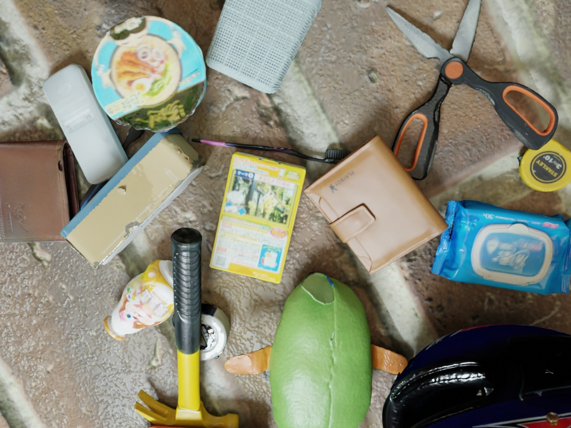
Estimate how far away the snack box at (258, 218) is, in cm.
64.1
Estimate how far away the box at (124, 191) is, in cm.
61.7
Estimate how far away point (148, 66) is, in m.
0.52
